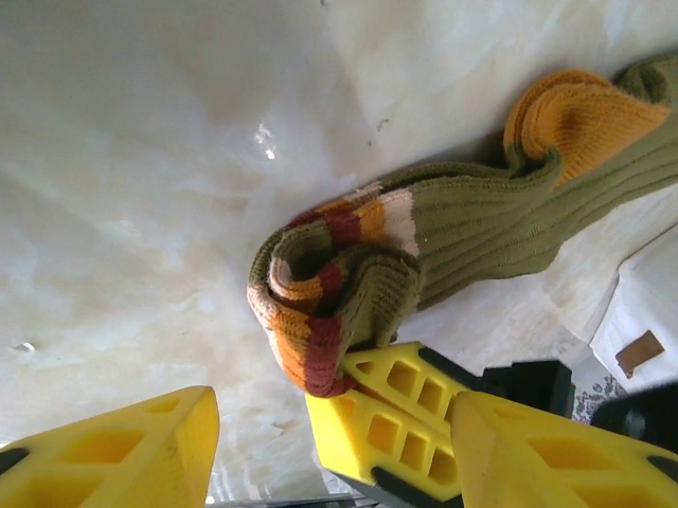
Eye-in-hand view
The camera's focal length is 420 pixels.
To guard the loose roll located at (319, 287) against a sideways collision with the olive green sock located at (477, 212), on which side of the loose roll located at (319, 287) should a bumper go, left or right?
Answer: right
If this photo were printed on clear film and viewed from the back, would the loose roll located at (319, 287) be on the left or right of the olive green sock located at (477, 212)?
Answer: right
